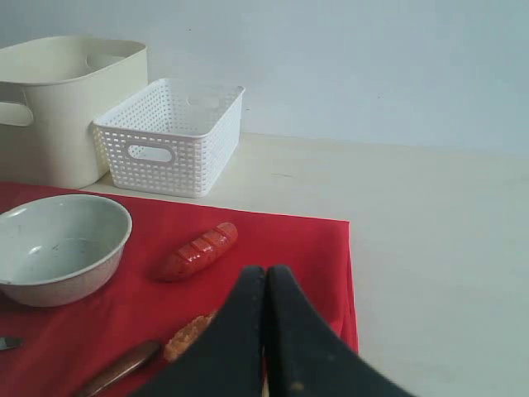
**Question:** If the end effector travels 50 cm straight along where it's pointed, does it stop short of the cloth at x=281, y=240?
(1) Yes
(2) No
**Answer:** (2)

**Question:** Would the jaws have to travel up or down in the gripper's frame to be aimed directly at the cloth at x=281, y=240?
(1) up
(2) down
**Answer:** (2)

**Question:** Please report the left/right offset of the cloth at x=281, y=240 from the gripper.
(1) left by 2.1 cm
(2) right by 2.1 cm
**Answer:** (2)

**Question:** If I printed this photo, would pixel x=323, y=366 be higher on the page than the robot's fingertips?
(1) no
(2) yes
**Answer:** (1)

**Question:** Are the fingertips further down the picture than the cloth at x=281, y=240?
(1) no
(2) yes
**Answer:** (2)

